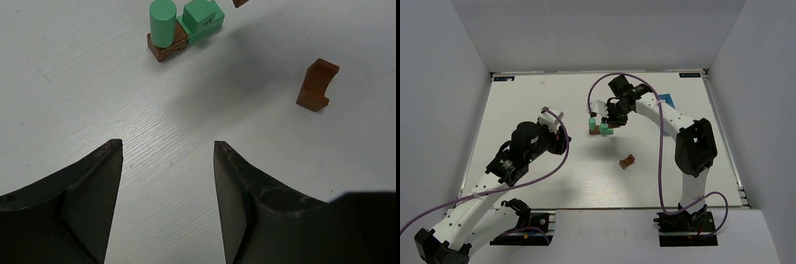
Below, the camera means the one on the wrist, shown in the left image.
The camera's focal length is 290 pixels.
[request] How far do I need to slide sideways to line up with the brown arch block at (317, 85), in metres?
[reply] Best guess: 0.187 metres to the right.
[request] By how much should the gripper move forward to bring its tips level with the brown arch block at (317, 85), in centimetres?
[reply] Roughly 19.0 centimetres ahead of the tips.
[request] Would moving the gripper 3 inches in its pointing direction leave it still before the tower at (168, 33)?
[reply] Yes.
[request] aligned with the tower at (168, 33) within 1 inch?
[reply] No.
